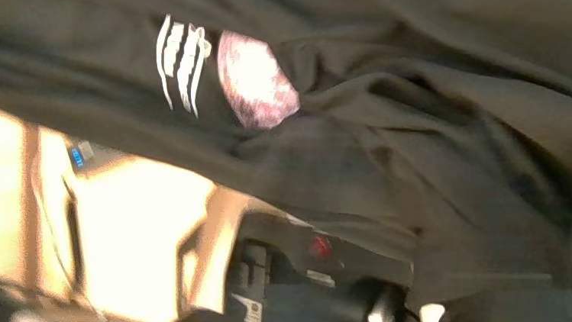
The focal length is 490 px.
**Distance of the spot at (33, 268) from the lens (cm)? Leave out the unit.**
146.0

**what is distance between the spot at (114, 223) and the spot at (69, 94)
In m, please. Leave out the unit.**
0.950

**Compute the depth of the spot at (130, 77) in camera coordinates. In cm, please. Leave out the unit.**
30.7

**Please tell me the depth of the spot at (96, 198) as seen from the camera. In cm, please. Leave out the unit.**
125.1

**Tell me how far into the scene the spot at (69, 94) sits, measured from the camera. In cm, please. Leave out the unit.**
33.1

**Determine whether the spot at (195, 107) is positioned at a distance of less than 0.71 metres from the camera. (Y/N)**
Y.

